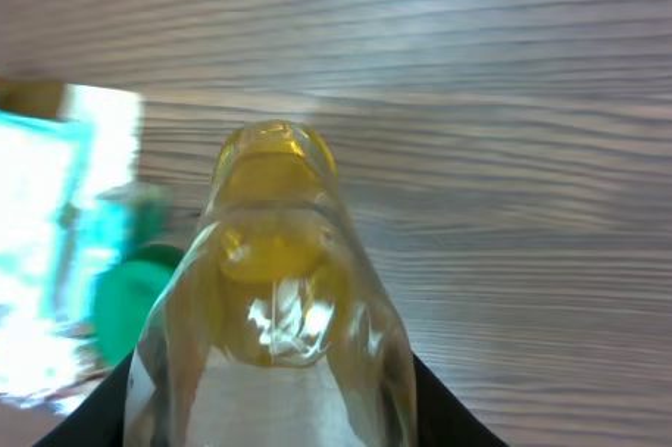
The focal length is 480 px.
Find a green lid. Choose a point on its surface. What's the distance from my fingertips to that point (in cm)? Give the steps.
Where the fingertips would meet: pixel (286, 355), depth: about 9.5 cm
Green lid: pixel (133, 283), depth: about 22.3 cm
Ahead = object depth - fingertip depth = 22.3 - 9.5 = 12.8 cm
Right of the fingertips: about -7.2 cm
Down from the fingertips: about 1.3 cm
Distance = sqrt(ahead^2 + right^2 + down^2) = sqrt(12.8^2 + (-7.2)^2 + 1.3^2) = 14.7 cm
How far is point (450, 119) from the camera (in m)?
0.258
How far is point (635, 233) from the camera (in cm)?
24.9
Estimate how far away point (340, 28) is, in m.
0.261
